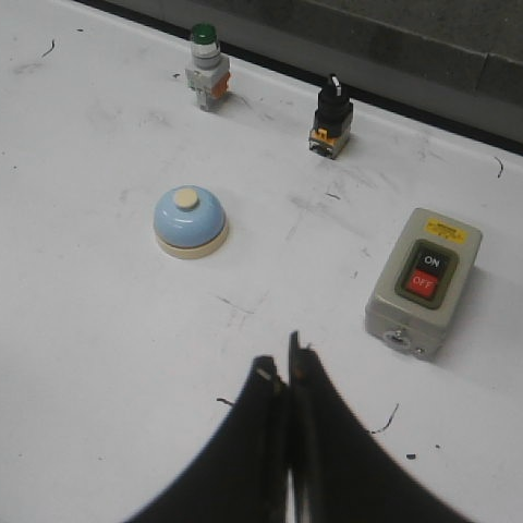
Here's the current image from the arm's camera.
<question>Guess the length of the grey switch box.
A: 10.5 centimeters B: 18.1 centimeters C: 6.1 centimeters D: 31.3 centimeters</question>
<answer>A</answer>
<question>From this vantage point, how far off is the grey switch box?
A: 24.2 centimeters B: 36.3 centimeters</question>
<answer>B</answer>
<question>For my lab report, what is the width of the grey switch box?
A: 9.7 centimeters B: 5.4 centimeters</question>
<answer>B</answer>
